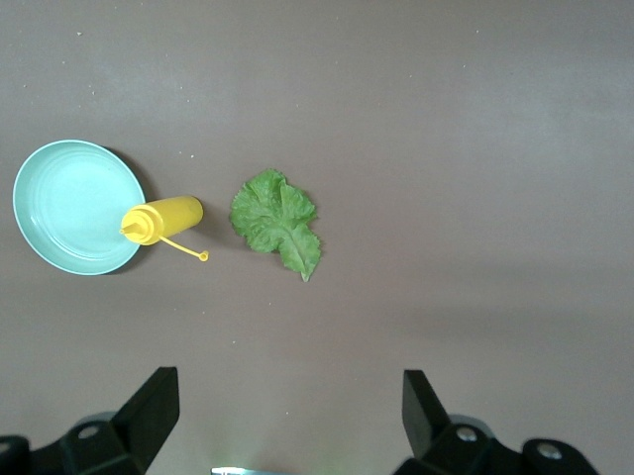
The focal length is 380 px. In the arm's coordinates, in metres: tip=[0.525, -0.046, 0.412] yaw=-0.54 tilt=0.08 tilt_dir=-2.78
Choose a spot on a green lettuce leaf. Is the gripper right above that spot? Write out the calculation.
Green lettuce leaf: pixel (271, 212)
Spot straight below the gripper: (322, 230)
Error right in the image: about -0.073 m
Error up in the image: about 0.028 m
Image right, in the arm's axes = (cos(yaw), sin(yaw)) = (cos(-0.54), sin(-0.54)) = (0.858, -0.514)
Image up, in the arm's axes = (-sin(yaw), cos(yaw)) = (0.514, 0.858)
Move = error right * image right + error up * image up = -0.073 * (0.858, -0.514) + 0.028 * (0.514, 0.858) = (-0.048, 0.062) m
New position = tip + move = (0.525, -0.046) + (-0.048, 0.062) = (0.477, 0.016) m
Length of the move = sqrt((-0.048)^2 + 0.062^2) = 0.078 m
Lined up (within 0.02 m)? 0.078 >= 0.02, so no
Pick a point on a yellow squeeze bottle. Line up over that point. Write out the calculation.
Yellow squeeze bottle: pixel (149, 223)
Spot straight below the gripper: (322, 230)
Error right in the image: about -0.190 m
Error up in the image: about 0.032 m
Image right, in the arm's axes = (cos(yaw), sin(yaw)) = (cos(-0.54), sin(-0.54)) = (0.858, -0.514)
Image up, in the arm's axes = (-sin(yaw), cos(yaw)) = (0.514, 0.858)
Move = error right * image right + error up * image up = -0.190 * (0.858, -0.514) + 0.032 * (0.514, 0.858) = (-0.147, 0.125) m
New position = tip + move = (0.525, -0.046) + (-0.147, 0.125) = (0.378, 0.079) m
Length of the move = sqrt((-0.147)^2 + 0.125^2) = 0.193 m
Lined up before moving (within 0.02 m)? 0.193 >= 0.02, so no
